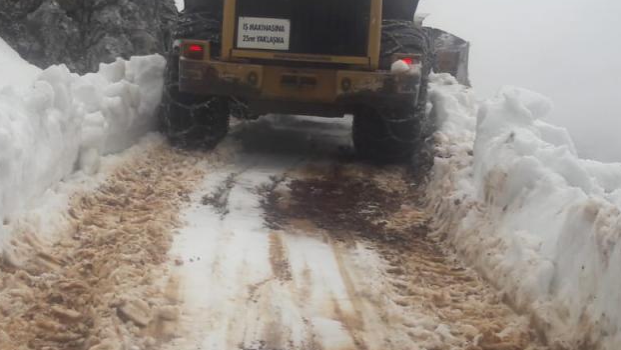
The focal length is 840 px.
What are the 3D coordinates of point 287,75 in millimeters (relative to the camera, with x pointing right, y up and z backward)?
(-240, 1006, -8398)

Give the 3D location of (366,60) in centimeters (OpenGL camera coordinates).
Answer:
(57, 116, -842)

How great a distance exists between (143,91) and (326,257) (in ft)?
13.7

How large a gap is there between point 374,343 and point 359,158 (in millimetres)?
5301

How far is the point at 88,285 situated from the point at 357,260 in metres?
1.85

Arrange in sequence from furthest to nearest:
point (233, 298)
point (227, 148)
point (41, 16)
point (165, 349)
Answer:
point (41, 16) > point (227, 148) > point (233, 298) > point (165, 349)

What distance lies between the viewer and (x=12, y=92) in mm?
5957

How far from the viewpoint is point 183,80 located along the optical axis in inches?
330

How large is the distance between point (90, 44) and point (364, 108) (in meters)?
6.72

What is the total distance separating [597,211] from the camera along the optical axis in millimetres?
4511

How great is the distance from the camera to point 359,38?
841cm

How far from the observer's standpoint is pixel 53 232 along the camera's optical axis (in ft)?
17.0

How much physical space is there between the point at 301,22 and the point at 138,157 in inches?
83.9

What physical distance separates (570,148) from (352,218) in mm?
1814

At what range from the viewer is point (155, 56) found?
9784 mm

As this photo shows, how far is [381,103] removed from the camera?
8.43 m

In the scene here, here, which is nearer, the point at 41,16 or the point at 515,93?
the point at 515,93

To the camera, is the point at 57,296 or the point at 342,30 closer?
the point at 57,296

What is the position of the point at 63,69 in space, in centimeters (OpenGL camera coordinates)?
(-196, 83, -650)

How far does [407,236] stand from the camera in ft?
20.8

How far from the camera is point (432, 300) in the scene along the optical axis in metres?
4.88

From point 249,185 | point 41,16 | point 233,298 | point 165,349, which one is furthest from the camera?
point 41,16

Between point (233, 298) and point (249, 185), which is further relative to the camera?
point (249, 185)
